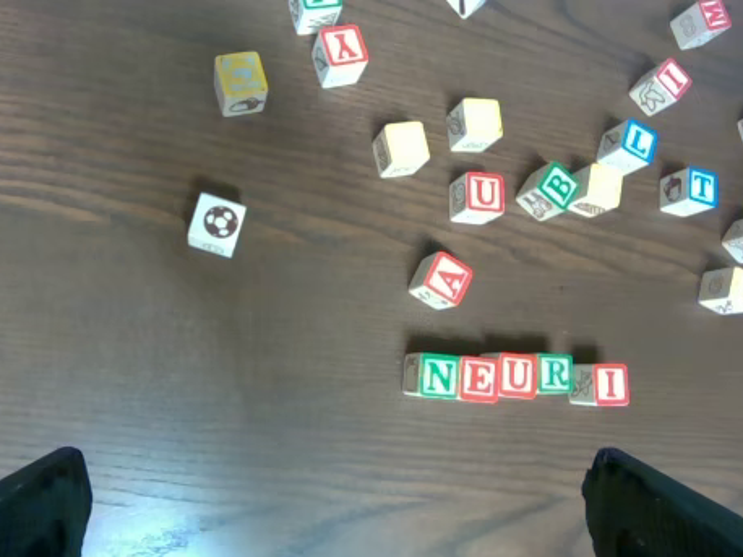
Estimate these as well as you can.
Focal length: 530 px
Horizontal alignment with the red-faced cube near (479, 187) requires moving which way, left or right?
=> Right.
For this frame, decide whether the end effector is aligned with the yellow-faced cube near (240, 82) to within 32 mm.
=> No.
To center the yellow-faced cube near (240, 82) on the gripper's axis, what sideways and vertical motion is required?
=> Left by 6.2 cm, then up by 4.4 cm.
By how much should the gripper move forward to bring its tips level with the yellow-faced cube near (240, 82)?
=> Around 31.0 cm.
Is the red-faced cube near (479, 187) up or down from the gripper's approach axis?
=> Down.
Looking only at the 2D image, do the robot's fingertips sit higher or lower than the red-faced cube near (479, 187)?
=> Lower.
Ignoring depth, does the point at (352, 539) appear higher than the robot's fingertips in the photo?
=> No.
